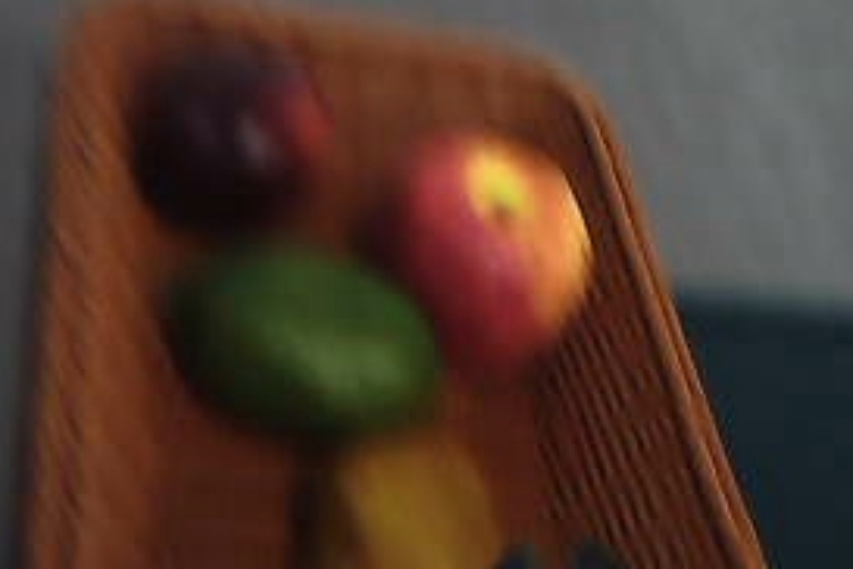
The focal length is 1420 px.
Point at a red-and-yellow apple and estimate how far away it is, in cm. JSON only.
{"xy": [488, 242], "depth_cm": 44.1}
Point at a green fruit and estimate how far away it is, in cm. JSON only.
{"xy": [289, 336], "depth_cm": 40.7}
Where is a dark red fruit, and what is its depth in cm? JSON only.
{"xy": [232, 126], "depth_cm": 45.4}
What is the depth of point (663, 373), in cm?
45.0
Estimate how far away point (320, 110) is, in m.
0.475
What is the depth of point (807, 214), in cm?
65.6
